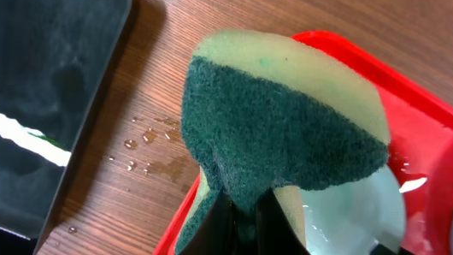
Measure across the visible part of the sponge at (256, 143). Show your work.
True size ≈ 6.3 cm
Opposite edges: (185, 140), (386, 150)
Apparent size = √((386 − 185)² + (150 − 140)²) = 201 px
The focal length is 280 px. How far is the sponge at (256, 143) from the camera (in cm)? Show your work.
Distance = focal length × true size ÷ apparent size = 280 × 6.3 ÷ 201 = 8.8 cm
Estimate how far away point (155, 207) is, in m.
0.267
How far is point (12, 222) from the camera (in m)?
0.260
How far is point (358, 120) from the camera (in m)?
0.084
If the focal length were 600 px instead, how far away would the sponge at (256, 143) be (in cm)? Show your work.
Distance = focal length × true size ÷ apparent size = 600 × 6.3 ÷ 201 = 18.8 cm
